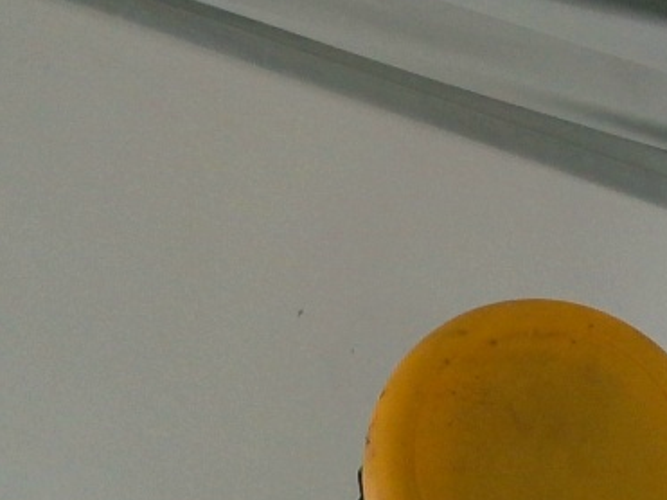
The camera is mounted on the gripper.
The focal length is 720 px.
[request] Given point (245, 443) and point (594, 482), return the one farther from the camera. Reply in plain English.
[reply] Point (245, 443) is further away.
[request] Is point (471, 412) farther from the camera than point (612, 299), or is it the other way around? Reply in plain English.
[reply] Point (612, 299) is the farther one.
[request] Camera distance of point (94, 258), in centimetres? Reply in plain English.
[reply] I'd estimate 81.4 cm.
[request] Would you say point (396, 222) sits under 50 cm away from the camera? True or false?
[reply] false
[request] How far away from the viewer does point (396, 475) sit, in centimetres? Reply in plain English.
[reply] 6.6 cm or so.
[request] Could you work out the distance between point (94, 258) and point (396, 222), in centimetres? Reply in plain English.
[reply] 32.9 cm or so.
